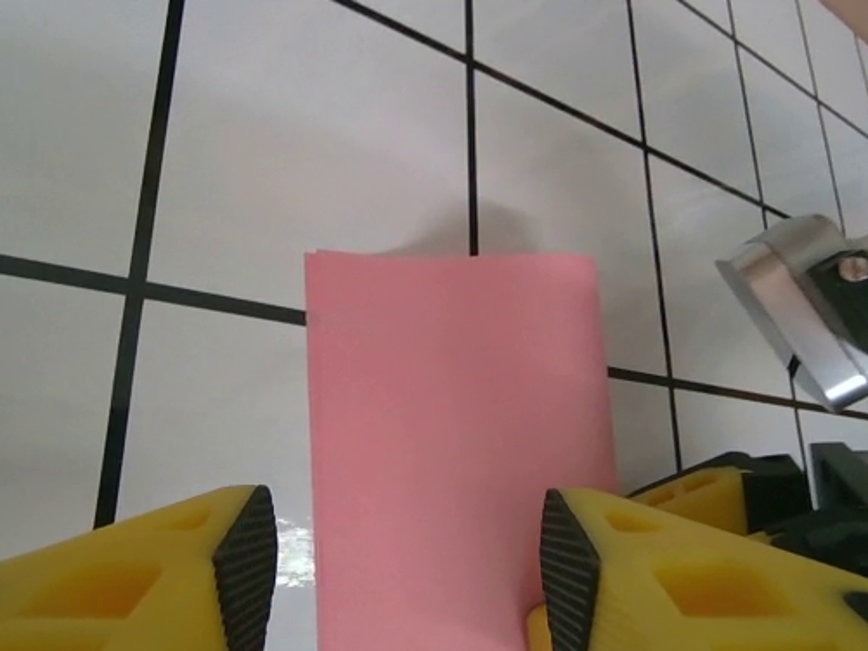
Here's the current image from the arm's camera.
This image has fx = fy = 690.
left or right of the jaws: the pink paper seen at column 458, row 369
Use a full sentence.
The side of the gripper that the pink paper is on is the right.
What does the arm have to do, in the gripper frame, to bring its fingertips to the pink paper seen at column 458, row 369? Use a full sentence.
Move the gripper 1.5 cm right, 4.2 cm down and 9.5 cm forward.
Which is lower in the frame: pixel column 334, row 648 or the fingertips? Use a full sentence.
In the frame, pixel column 334, row 648 appears lower than the fingertips.
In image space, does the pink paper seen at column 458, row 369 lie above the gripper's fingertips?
Yes.
